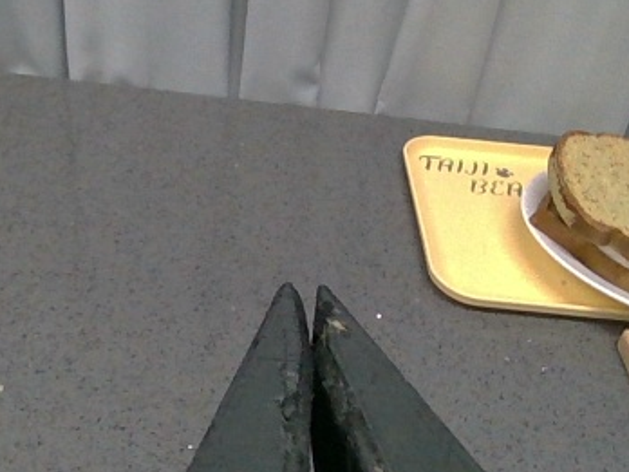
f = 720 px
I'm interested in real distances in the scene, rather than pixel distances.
Between the spot at (138, 257) and the spot at (593, 212), what's the distance?
324 mm
Guess how far the spot at (438, 125) is from the lens.
746 mm
Is the distance from the camera to the spot at (150, 386) greater than the distance to the spot at (335, 453)? Reply YES or NO.
YES
Under 700 mm from the camera, the spot at (593, 212)? Reply YES or NO.
YES
Camera distance of the spot at (138, 257)?
527 mm
Is the spot at (521, 178) nearer than 1000 mm to the camera or not? Reply YES or NO.
YES
Estimate the distance from the camera to the spot at (431, 263).
555 mm
